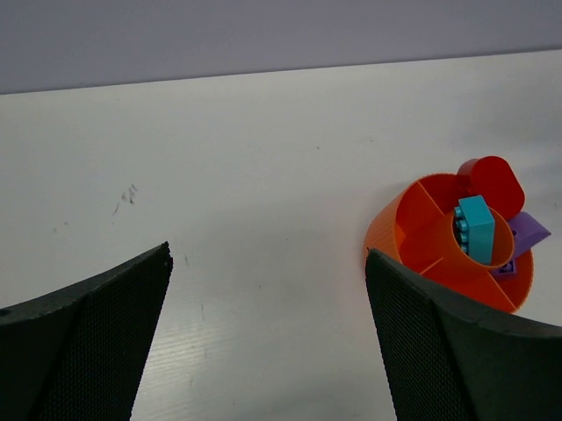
After a horizontal flip of this photo, the teal block at (477,228) would be on which side of the gripper: right or left? Answer: left
Which vertical edge of the frame is not the closest one to the bowl at (387,232), right or left? Answer: left
On which side should I place a label so it stays clear of the teal block at (477,228), right or left? Answer: left
